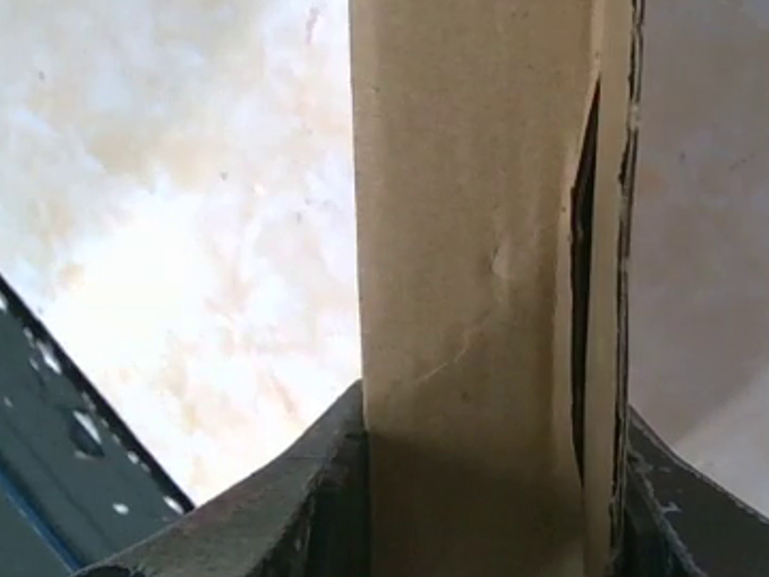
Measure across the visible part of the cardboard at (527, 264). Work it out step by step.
Real size ≈ 3.1 cm
Opposite edges: (359, 264), (622, 264)
Size in pixels = 622 - 359 = 263 px
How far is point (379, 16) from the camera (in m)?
0.103
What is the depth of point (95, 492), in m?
0.363
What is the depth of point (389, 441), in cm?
11.5
